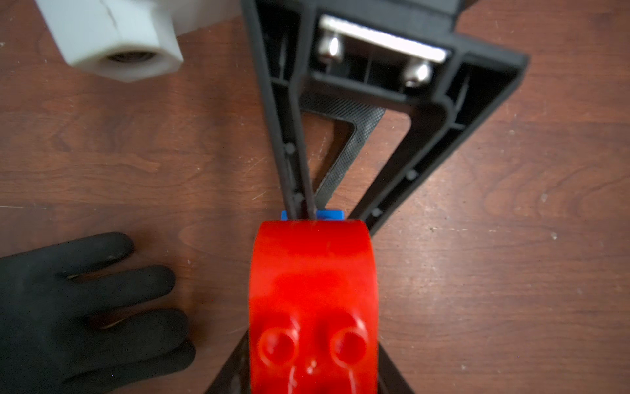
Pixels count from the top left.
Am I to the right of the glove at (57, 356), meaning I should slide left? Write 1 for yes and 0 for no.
1
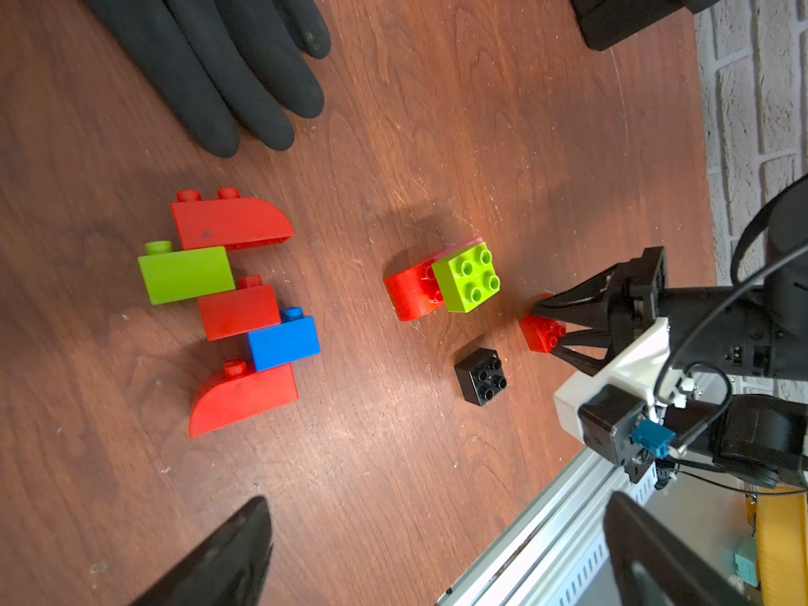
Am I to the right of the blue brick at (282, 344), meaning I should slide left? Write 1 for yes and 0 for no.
1
